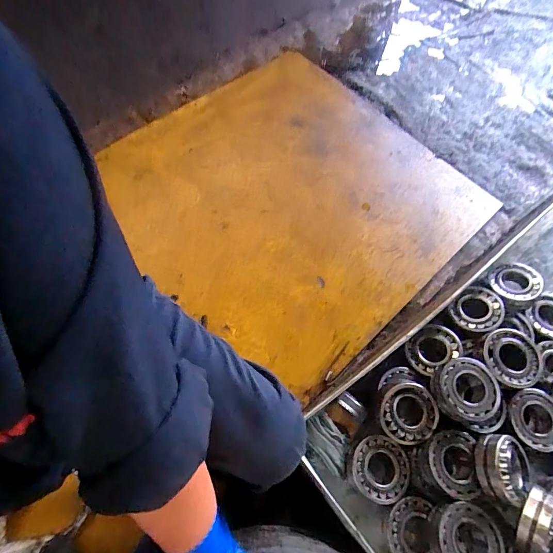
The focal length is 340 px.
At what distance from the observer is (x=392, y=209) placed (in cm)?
108.6

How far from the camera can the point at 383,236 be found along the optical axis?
3.421 feet

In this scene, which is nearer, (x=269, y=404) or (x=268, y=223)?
(x=269, y=404)

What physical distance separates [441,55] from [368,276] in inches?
41.87

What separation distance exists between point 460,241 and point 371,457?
70.3cm

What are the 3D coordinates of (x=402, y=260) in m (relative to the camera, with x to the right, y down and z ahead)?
(0.374, -0.047, 1.011)

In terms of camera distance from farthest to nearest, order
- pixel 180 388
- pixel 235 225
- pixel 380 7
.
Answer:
pixel 380 7, pixel 235 225, pixel 180 388

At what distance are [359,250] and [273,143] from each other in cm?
51.0

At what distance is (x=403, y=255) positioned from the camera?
1020 mm

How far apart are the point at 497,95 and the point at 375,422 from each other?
52.50 inches

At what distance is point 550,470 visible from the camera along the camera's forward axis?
2.312ft

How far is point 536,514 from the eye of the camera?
58.7 cm

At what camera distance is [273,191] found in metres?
1.069

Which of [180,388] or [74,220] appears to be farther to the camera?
[180,388]

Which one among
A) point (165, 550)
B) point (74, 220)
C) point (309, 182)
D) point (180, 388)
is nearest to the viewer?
point (74, 220)

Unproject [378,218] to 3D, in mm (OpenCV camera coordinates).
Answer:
(322, -181, 1072)

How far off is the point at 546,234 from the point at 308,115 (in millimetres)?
809

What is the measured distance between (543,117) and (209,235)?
1.338 meters

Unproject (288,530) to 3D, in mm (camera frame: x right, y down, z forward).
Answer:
(20, 428, 576)

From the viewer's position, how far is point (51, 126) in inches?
6.16

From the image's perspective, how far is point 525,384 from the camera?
0.657 meters

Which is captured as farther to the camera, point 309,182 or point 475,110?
point 475,110

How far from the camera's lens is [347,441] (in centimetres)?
69.0
